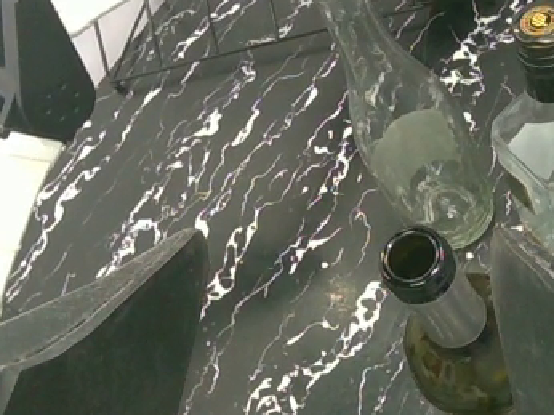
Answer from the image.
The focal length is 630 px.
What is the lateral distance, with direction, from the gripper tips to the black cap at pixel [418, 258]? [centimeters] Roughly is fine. 3 centimeters right
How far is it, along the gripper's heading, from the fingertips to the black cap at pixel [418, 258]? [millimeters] ~45 millimeters
